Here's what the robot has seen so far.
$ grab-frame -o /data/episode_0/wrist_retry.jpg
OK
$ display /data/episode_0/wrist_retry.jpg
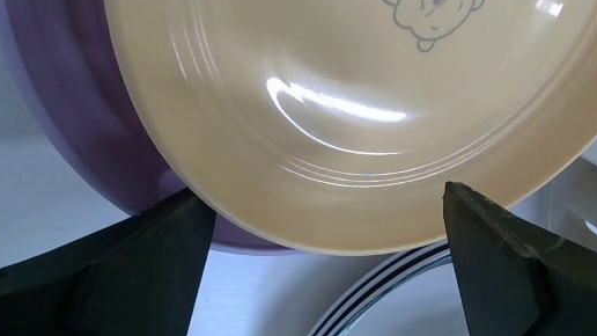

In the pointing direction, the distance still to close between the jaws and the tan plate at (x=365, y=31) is 0.040 m.
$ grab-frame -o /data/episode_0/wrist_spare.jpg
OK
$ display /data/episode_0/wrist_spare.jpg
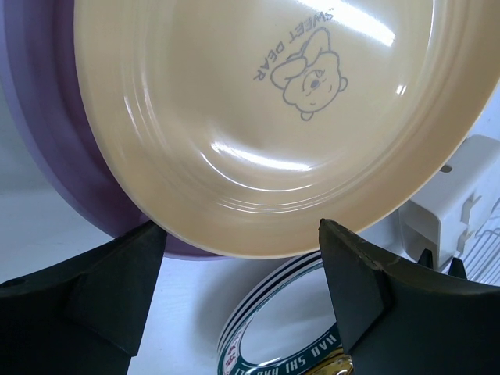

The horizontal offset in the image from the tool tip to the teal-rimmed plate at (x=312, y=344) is 0.071 m right.
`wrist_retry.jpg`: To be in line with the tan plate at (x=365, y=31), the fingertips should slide 0.013 m right.
